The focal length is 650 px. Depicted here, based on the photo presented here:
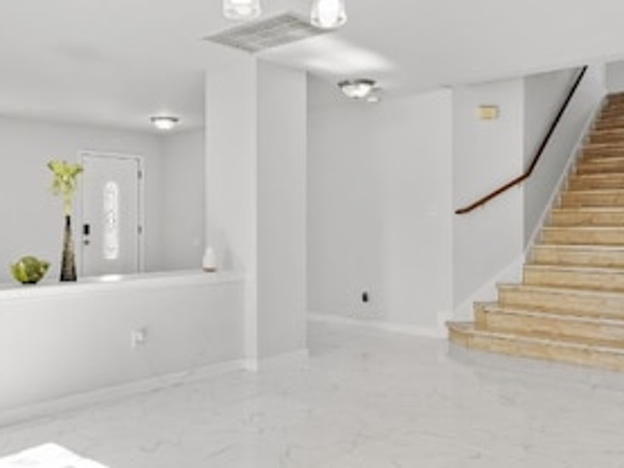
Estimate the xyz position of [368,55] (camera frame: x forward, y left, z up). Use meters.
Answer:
(5.11, -0.43, 1.41)

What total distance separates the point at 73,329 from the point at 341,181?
412 cm

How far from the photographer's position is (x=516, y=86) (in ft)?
21.4

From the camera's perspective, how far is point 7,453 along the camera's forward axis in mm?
3268

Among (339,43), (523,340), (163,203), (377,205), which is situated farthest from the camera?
(163,203)

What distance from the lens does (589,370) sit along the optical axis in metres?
5.30

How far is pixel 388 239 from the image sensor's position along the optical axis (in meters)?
7.20

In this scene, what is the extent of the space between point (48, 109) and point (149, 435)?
4976 mm

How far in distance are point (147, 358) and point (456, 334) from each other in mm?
3109

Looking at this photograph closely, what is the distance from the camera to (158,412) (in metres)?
4.02

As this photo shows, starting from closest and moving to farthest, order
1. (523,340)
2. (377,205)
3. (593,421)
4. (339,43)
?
(593,421) → (339,43) → (523,340) → (377,205)

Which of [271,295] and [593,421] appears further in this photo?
[271,295]

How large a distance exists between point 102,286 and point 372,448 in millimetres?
2026

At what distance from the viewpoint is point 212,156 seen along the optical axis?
5435 mm

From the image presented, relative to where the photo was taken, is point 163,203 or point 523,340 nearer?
point 523,340

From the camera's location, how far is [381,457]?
330 centimetres

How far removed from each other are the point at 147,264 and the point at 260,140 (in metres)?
4.95

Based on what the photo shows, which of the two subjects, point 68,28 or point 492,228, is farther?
point 492,228

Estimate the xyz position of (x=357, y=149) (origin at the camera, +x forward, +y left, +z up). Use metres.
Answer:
(7.40, -0.49, 0.97)

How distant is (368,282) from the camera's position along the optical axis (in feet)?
24.1

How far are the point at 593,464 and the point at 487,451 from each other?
492 millimetres

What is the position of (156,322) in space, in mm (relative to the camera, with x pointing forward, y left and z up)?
(4599, 1125, -636)

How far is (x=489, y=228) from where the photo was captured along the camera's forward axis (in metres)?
6.70
